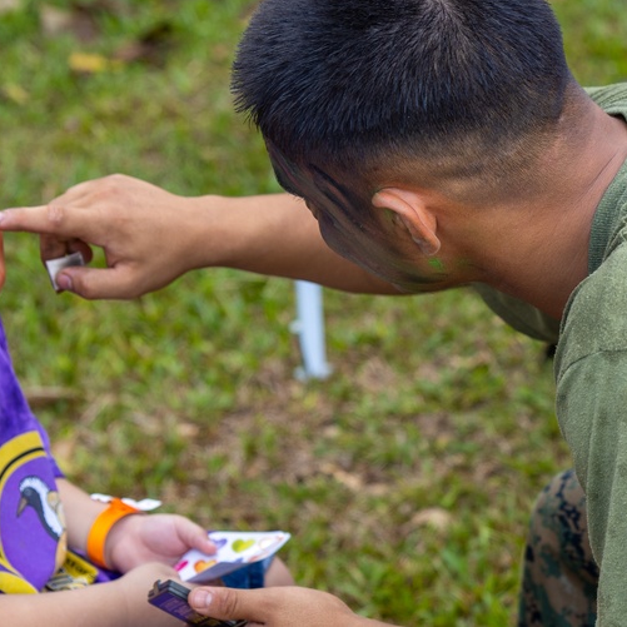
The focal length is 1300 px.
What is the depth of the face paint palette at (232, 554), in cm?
208.8
